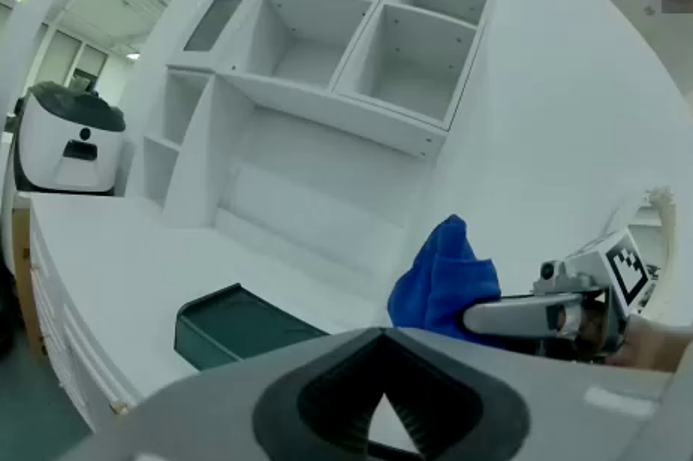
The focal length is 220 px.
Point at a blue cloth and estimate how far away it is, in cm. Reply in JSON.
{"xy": [448, 279], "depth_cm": 16.4}
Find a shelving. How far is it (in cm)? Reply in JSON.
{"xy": [295, 36], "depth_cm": 74.3}
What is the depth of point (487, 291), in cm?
16.5
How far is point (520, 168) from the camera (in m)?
0.680
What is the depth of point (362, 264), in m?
0.734
